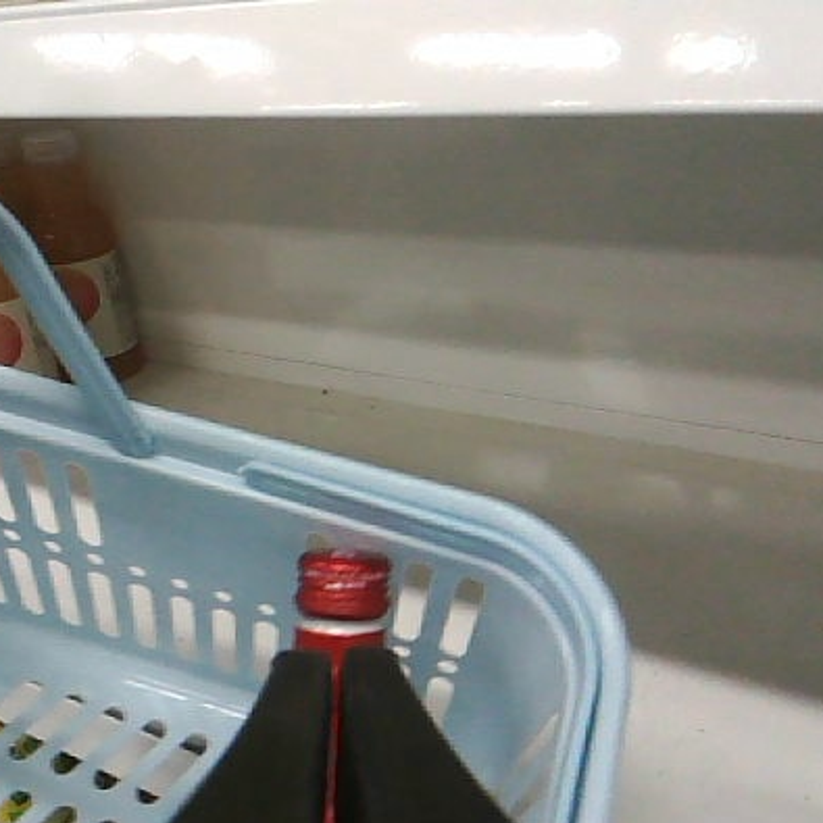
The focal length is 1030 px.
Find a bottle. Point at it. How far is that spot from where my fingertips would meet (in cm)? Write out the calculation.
Where the fingertips would meet: at (336, 726), depth ≈ 12.0 cm
Bottle: at (71, 228), depth ≈ 78.4 cm
Forward = object depth − fingertip depth = 78.4 − 12.0 = 66.4 cm
Right of the fingertips ≈ -20.0 cm
Down from the fingertips ≈ -21.3 cm
Total distance = √(forward² + right² + down²) = √(66.4² + (-20.0)² + (-21.3)²) = 72.5 cm
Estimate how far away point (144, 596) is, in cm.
39.7
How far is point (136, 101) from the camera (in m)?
0.298
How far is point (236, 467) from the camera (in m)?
0.308
